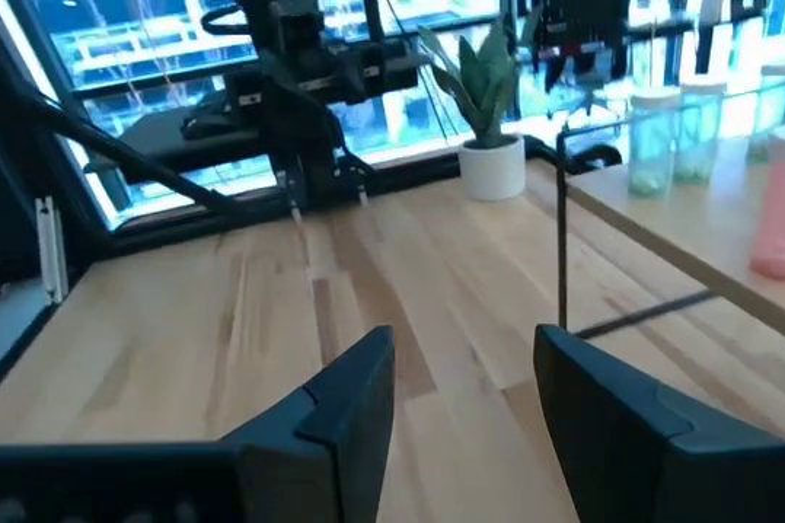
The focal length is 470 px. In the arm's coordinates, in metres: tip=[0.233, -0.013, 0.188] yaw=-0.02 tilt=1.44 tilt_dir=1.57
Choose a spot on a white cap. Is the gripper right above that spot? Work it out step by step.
White cap: at (653, 96)
Where the gripper would land: below the picture
Offset right in the picture: about 0.117 m
Offset up in the picture: about 0.185 m
Picture right, in the arm's axes = (cos(yaw), sin(yaw)) = (cos(-0.02), sin(-0.02)) = (1.000, -0.020)
Picture up, in the arm's axes = (-sin(yaw), cos(yaw)) = (0.020, 1.000)
Move = offset right * picture right + offset up * picture up = 0.117 * (1.000, -0.020) + 0.185 * (0.020, 1.000) = (0.121, 0.183) m
Goal = tip + move = (0.233, -0.013) + (0.121, 0.183) = (0.354, 0.170) m
Distance to move = sqrt(0.121^2 + 0.183^2) = 0.219 m
Lined up (within 0.02 m)? 0.219 >= 0.02, so no
